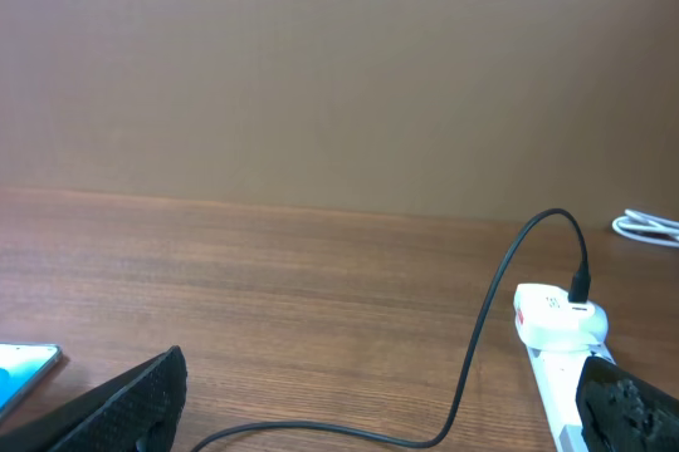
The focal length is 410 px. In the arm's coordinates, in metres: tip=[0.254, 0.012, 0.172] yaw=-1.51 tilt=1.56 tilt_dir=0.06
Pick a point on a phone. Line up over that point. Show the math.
Phone: at (19, 363)
Going straight down, the gripper lands: below the picture
Error right in the picture ≈ -0.280 m
Error up in the picture ≈ 0.169 m
Picture right, in the arm's axes = (cos(yaw), sin(yaw)) = (cos(-1.51), sin(-1.51)) = (0.061, -0.998)
Picture up, in the arm's axes = (-sin(yaw), cos(yaw)) = (0.998, 0.061)
Move = error right · picture right + error up · picture up = -0.280 · (0.061, -0.998) + 0.169 · (0.998, 0.061) = (0.152, 0.290) m
Target = tip + move = (0.254, 0.012) + (0.152, 0.290) = (0.406, 0.302) m
Length of the move = √(0.152² + 0.290²) = 0.327 m
Lined up before moving (within 0.02 m)? 0.327 ≥ 0.02, so no
